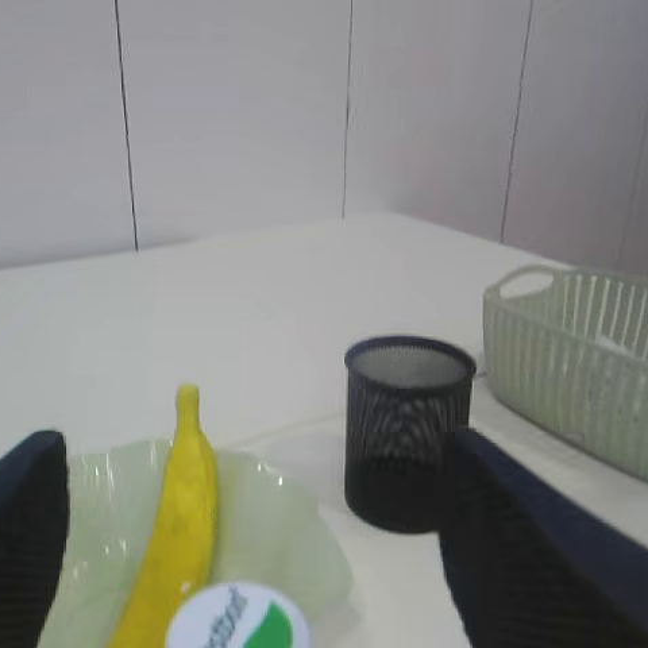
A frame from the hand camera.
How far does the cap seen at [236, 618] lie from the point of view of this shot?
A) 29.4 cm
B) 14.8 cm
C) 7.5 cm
B
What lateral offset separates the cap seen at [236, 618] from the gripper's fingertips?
left 0.3 cm
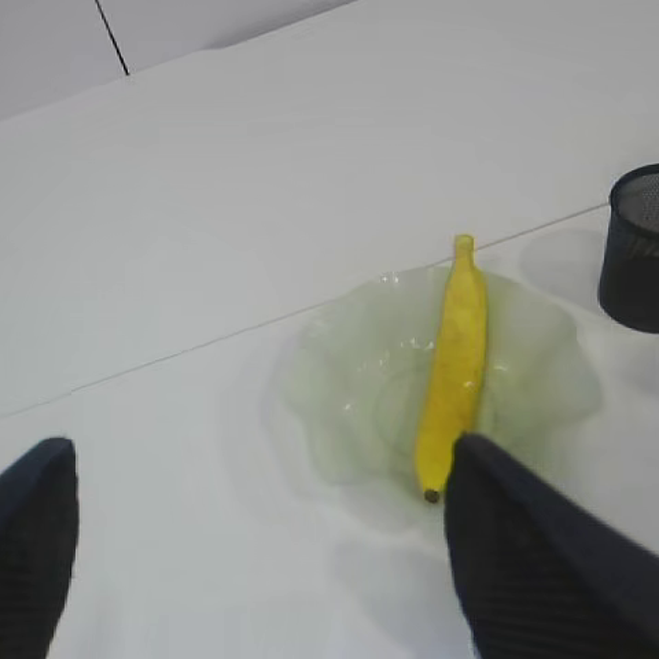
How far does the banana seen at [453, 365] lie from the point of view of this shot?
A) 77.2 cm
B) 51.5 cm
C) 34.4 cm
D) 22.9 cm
B
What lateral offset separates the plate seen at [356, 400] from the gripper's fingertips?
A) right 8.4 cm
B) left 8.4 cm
A
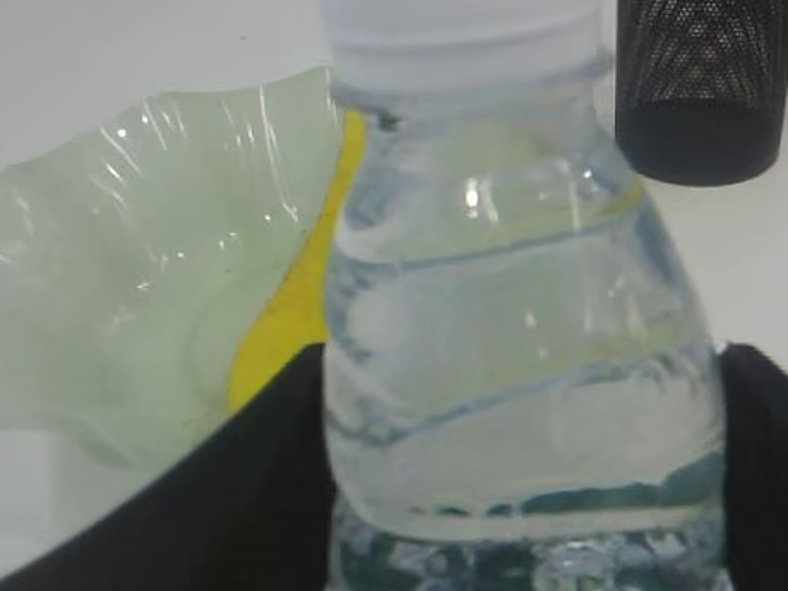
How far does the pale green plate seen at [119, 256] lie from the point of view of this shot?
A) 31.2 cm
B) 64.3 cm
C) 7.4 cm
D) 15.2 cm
A
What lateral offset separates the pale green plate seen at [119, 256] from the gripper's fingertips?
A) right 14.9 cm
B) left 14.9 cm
B
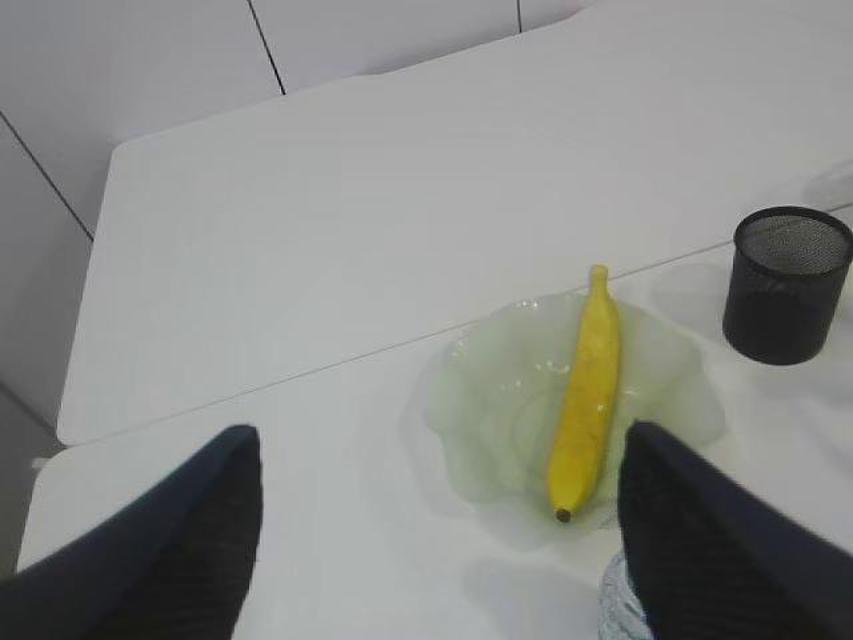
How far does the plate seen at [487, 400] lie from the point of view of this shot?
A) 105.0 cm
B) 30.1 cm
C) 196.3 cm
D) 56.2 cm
D
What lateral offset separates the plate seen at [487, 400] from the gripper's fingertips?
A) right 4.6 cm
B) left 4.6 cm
A
